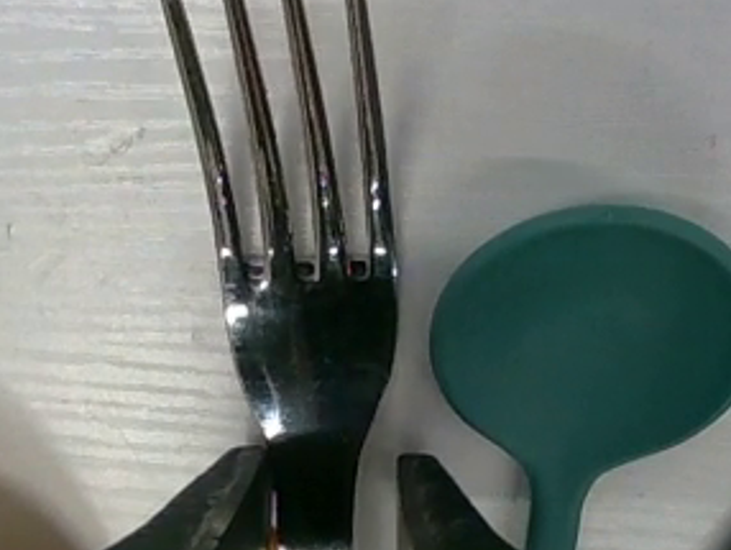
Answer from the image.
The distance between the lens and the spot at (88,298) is 14.2 centimetres.
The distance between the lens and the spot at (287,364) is 13.5 centimetres.
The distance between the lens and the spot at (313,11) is 12.6 centimetres.
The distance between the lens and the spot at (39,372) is 14.7 centimetres.
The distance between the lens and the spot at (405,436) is 14.5 centimetres.
